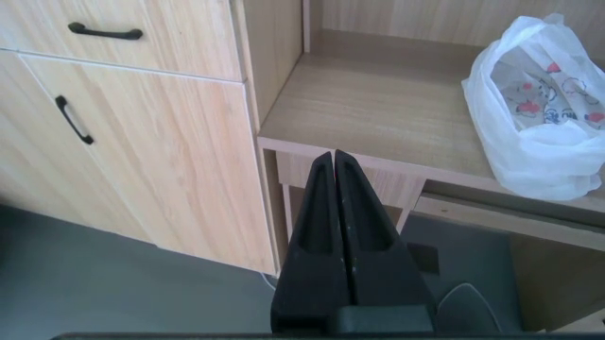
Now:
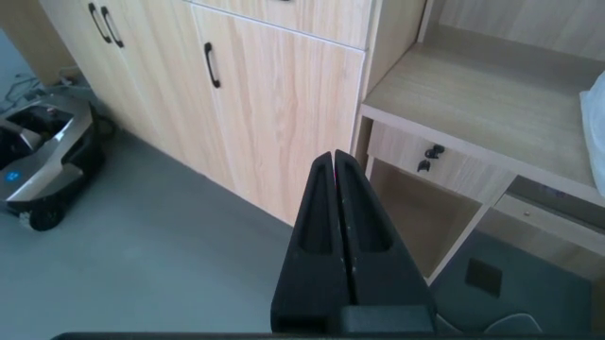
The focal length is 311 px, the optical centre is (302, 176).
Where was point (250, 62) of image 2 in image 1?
[119, 111]
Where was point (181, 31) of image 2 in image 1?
[19, 87]
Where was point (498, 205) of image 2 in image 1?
[417, 207]
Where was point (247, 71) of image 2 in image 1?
[119, 121]
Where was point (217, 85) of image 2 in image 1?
[90, 141]
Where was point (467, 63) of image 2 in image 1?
[358, 67]
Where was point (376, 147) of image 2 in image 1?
[287, 176]
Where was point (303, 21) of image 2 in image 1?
[164, 59]
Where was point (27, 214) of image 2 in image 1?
out of view
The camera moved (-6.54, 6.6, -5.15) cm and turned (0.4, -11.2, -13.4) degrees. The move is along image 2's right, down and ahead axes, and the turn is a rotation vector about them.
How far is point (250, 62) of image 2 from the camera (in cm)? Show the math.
Match in image 1: (119, 111)
Lens distortion: small
With the camera's turn undone = (119, 111) rotated by (-0.4, 11.2, 13.4) degrees = (210, 88)
Parallax in x = 210 - 250 = -40 px
Pixels from centre = 210 - 302 = -92 px
Depth = (focal length · move right - pixels from centre · move ahead) / parallax = (311 · (-6.54) - (-92) · (-5.15)) / (-40) = (-2033.94 - 473.8) / (-40) = -2507.74 / (-40) = 62.7 cm
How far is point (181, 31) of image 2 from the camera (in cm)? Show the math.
Match in image 1: (19, 87)
Lens distortion: small
With the camera's turn undone = (19, 87) rotated by (-0.4, 11.2, 13.4) degrees = (137, 52)
Parallax in x = 137 - 181 = -44 px
Pixels from centre = 137 - 302 = -165 px
Depth = (focal length · move right - pixels from centre · move ahead) / parallax = (311 · (-6.54) - (-165) · (-5.15)) / (-44) = (-2033.94 - 849.75) / (-44) = -2883.69 / (-44) = 65.5 cm
